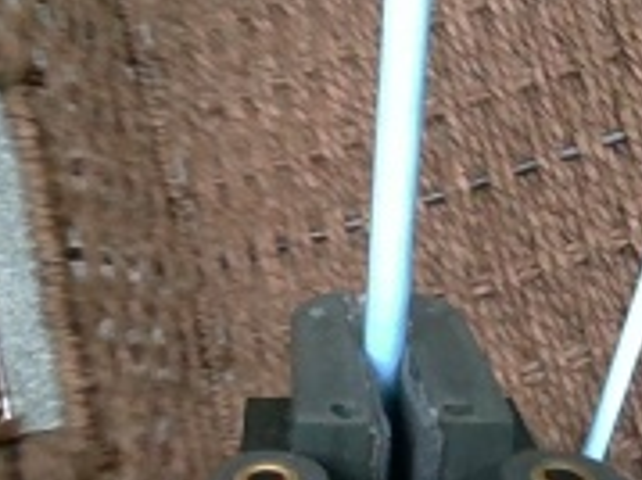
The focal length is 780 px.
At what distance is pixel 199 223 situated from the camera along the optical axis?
24.1 cm

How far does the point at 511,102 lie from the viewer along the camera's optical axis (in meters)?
0.220

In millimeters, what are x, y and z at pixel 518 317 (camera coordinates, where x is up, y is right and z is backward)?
(-21, 53, -210)

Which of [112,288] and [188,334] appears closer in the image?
[112,288]

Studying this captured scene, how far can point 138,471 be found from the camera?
0.592 feet

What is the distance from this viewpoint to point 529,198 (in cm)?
21.5

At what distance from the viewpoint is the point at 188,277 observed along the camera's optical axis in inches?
9.31

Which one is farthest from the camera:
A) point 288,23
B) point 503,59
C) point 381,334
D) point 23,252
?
point 288,23

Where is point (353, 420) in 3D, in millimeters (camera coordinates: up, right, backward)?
(-18, 3, -77)

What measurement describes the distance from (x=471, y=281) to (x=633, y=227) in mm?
43

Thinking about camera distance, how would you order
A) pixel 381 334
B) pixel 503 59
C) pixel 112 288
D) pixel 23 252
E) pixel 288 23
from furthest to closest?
pixel 288 23 → pixel 503 59 → pixel 112 288 → pixel 23 252 → pixel 381 334

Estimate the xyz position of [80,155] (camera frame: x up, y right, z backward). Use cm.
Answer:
(2.2, -6.3, -20.4)

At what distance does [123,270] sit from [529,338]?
4.31 inches

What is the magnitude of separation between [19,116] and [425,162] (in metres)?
0.108

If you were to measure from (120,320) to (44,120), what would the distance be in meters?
0.053

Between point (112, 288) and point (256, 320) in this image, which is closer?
point (112, 288)

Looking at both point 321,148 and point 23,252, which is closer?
point 23,252

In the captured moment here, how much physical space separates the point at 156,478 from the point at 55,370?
0.041 metres

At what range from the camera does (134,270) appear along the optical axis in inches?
8.29

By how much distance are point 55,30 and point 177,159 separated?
0.174ft

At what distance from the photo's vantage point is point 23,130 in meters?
0.184

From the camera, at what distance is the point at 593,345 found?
0.668 ft

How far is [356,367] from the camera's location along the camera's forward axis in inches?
3.44
